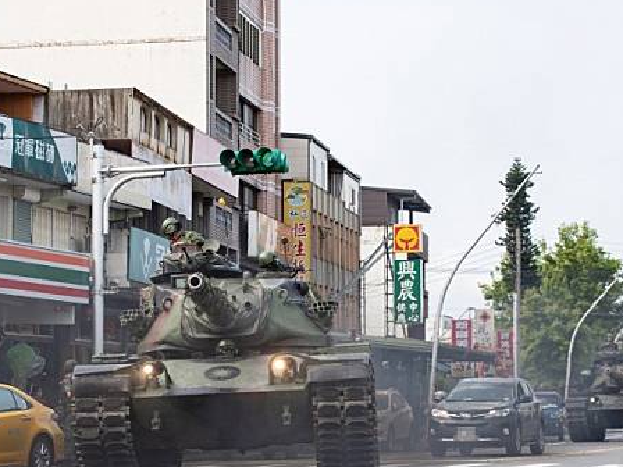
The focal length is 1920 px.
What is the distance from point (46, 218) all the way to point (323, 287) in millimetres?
34890

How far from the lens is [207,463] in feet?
102

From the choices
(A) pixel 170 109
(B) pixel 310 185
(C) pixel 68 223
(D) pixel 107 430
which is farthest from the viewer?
(B) pixel 310 185

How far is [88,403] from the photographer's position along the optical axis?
69.0 ft

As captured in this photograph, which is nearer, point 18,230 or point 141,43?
point 18,230

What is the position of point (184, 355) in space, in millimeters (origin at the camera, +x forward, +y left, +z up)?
(22677, 1506, -1441)

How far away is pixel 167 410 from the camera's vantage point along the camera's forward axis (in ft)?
70.3

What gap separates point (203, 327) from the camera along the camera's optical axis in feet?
73.0

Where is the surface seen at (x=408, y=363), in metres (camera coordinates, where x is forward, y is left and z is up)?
(57.64, -2.91, -3.91)

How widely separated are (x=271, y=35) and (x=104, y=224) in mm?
31044

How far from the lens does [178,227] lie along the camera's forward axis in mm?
23304

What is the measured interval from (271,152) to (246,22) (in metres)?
31.1

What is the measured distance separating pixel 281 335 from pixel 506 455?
13.7 m

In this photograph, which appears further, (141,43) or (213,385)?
(141,43)

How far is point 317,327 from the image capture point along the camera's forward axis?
23.4 metres

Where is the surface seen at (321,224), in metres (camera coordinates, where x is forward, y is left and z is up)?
(74.75, -0.41, 0.35)

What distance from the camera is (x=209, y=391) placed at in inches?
840

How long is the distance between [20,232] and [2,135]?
3.24 metres

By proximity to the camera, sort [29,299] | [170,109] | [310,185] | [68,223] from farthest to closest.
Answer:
[310,185]
[170,109]
[68,223]
[29,299]

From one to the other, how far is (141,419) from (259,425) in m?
1.38

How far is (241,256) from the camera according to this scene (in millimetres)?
57894

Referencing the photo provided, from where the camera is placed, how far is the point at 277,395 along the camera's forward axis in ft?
70.1

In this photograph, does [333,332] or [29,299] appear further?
[29,299]
